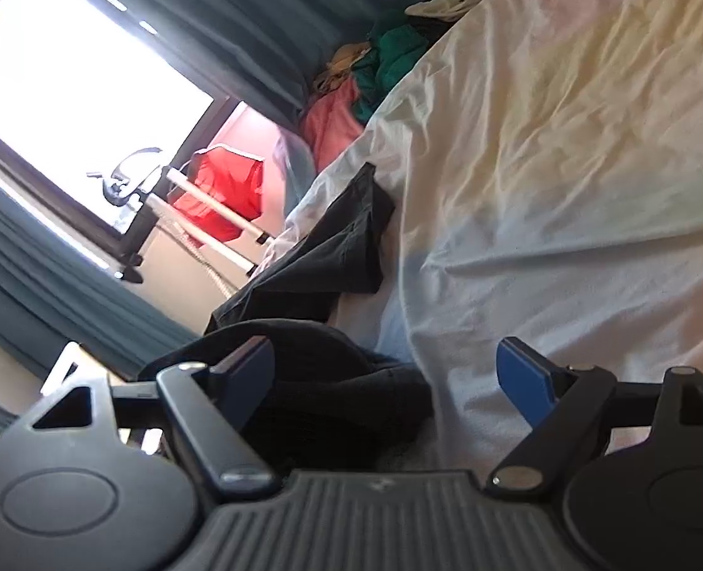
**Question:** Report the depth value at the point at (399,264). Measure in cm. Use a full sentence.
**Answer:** The estimated depth of the point at (399,264) from the camera is 50.4 cm.

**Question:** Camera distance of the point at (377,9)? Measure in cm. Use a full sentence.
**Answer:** Relative to the camera, the point at (377,9) sits at a depth of 158.3 cm.

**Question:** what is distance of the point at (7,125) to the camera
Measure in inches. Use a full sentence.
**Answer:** The depth of the point at (7,125) is 67.0 in.

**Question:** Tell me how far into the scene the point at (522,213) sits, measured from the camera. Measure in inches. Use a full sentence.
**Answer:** In this image, the depth of the point at (522,213) is roughly 14.9 in.

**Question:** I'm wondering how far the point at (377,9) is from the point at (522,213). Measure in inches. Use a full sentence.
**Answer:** The segment joining the point at (522,213) and the point at (377,9) has a length of 61.8 in.

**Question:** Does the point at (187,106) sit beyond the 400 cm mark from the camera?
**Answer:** No.

